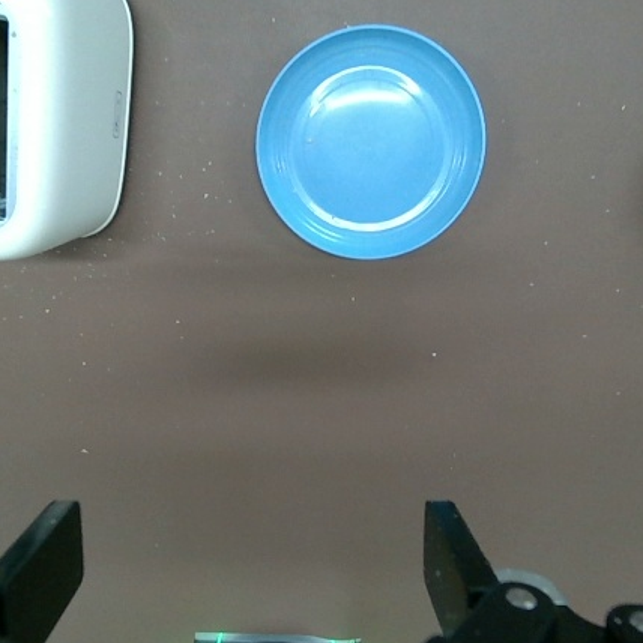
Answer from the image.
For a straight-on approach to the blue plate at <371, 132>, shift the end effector 8.0 cm right and 17.4 cm up.
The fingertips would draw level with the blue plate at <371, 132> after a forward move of 37.1 cm.
